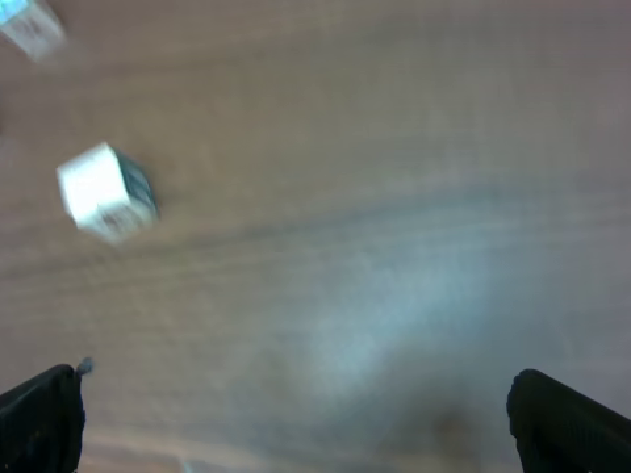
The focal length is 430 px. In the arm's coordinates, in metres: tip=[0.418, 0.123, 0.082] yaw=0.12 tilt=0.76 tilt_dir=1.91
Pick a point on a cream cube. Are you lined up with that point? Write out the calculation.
Cream cube: pixel (25, 20)
Spot straight below the gripper: (350, 381)
Gap right in the picture: about -0.200 m
Gap up in the picture: about 0.213 m
Picture right, in the arm's axes = (cos(yaw), sin(yaw)) = (cos(0.12), sin(0.12)) = (0.993, 0.120)
Picture up, in the arm's axes = (-sin(yaw), cos(yaw)) = (-0.120, 0.993)
Move = gap right * picture right + gap up * picture up = -0.200 * (0.993, 0.120) + 0.213 * (-0.120, 0.993) = (-0.224, 0.188) m
Goal = tip + move = (0.418, 0.123) + (-0.224, 0.188) = (0.194, 0.311) m
Length of the move = sqrt((-0.224)^2 + 0.188^2) = 0.292 m
Lined up (within 0.02 m)? 0.292 >= 0.02, so no
